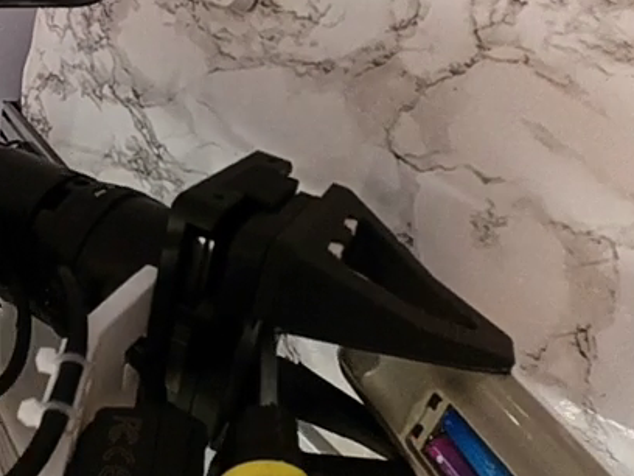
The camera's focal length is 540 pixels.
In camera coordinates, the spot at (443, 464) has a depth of 151 mm.
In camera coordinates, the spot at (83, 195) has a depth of 161 mm.
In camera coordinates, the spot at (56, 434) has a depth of 85 mm.
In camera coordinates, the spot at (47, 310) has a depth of 154 mm.
